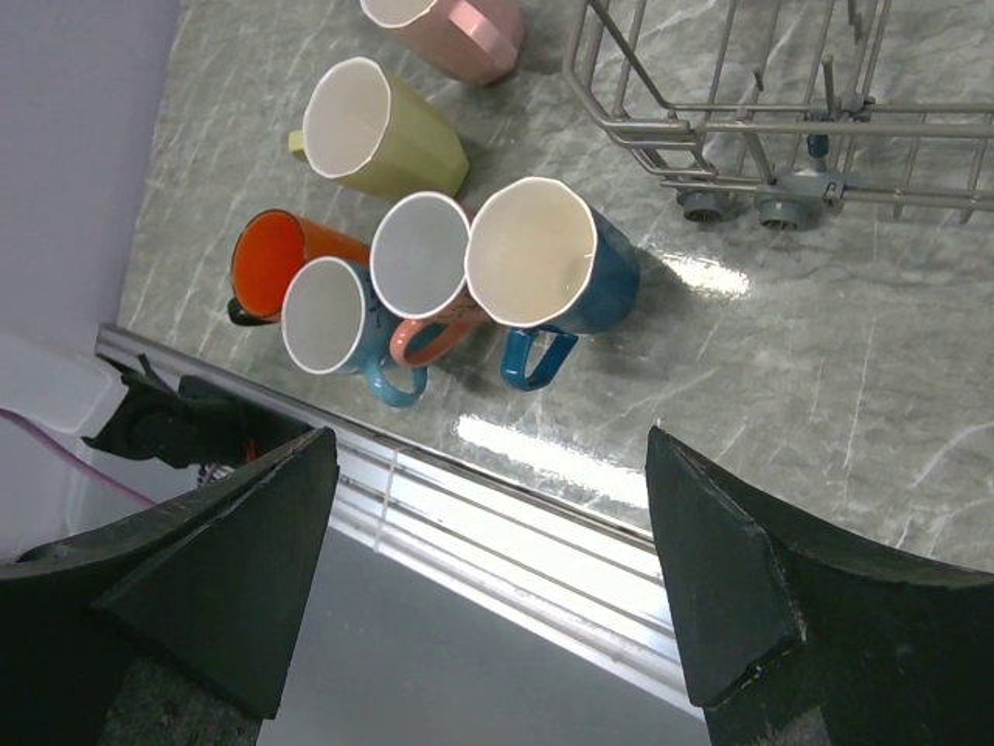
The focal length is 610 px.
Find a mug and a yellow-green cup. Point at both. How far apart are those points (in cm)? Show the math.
Mug: at (550, 268), depth ~ 35.9 cm
Yellow-green cup: at (412, 159), depth ~ 42.9 cm
Gap in the image plane ~ 12.8 cm
Depth gap = 42.9 - 35.9 = 7.0 cm
Straight-line distance = sqrt(gap in the image plane**2 + depth gap**2) = sqrt(12.8**2 + 7.0**2) = 14.6 cm
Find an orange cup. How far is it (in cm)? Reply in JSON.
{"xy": [277, 241], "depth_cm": 51.0}
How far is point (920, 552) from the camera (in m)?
0.335
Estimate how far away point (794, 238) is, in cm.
37.6
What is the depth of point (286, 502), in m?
0.118
